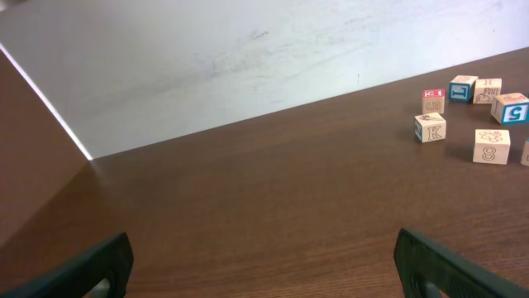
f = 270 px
Straight-line range from the fingertips to the tan block seen at x=493, y=139: 33.9 cm.
